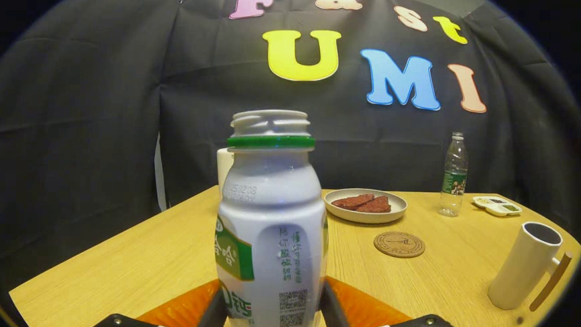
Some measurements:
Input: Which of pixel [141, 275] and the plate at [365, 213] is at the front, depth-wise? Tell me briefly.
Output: Of the plate at [365, 213] and pixel [141, 275], the one nearer the lens is pixel [141, 275].
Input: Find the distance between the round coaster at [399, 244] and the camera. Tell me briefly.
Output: The round coaster at [399, 244] sits 290 millimeters from the camera.
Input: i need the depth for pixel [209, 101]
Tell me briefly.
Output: Pixel [209, 101] has a depth from the camera of 753 millimeters.
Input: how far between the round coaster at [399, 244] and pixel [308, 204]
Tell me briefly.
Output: Measured in 3D, the distance from the round coaster at [399, 244] to pixel [308, 204] is 281 millimeters.
